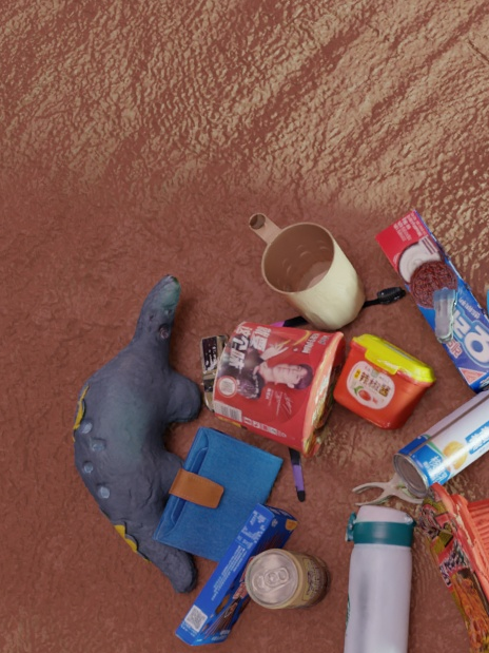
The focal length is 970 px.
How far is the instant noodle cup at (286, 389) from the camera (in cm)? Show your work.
Edge pixels: (337, 331), (304, 455)
True size ≈ 13.6 cm
Size in pixels = √((337 - 304)² + (455 - 331)²) = 128 px
Distance = focal length · true size / size in pixels = 970 · 13.6 / 128 = 103.1 cm
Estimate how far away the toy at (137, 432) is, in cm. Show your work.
Edge pixels: (173, 275), (163, 574)
True size ≈ 33.3 cm
Size in pixels = √((173 - 163)² + (574 - 275)²) = 299 px
Distance = focal length · true size / size in pixels = 970 · 33.3 / 299 = 108.0 cm
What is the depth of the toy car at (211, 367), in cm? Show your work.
Edge pixels: (221, 334), (206, 406)
True size ≈ 8.4 cm
Size in pixels = √((221 - 206)² + (406 - 334)²) = 74 px
Distance = focal length · true size / size in pixels = 970 · 8.4 / 74 = 110.1 cm
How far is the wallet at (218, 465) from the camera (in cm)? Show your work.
Edge pixels: (241, 440), (192, 554)
True size ≈ 13.4 cm
Size in pixels = √((241 - 192)² + (554 - 440)²) = 124 px
Distance = focal length · true size / size in pixels = 970 · 13.4 / 124 = 104.8 cm
